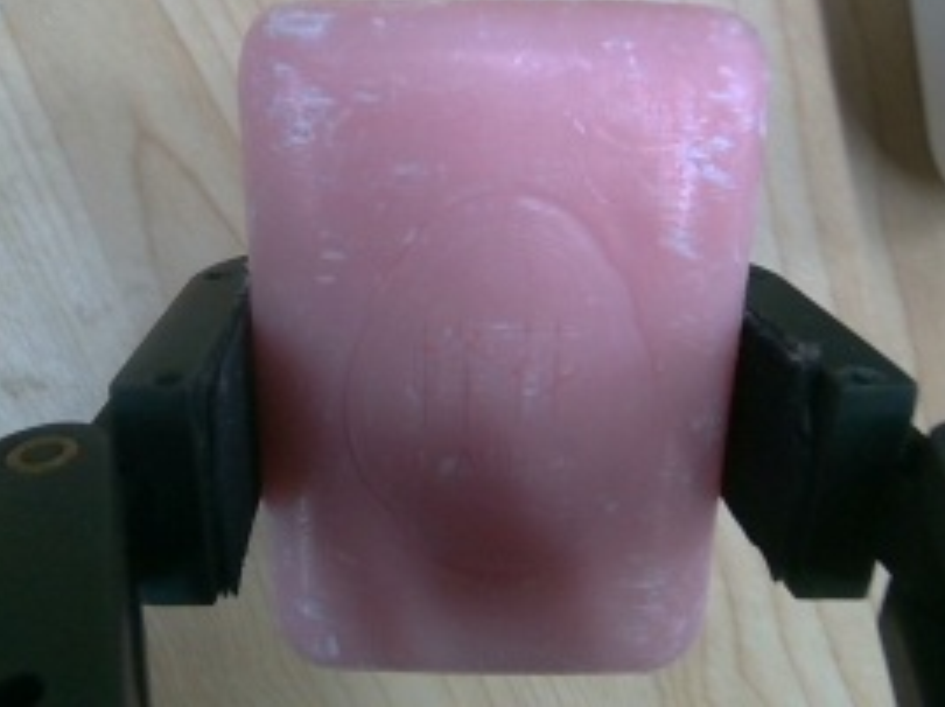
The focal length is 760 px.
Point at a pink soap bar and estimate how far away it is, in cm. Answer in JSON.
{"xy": [502, 145], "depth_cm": 6.0}
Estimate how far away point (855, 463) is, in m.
0.066
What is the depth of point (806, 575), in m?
0.071
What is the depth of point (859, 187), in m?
0.124
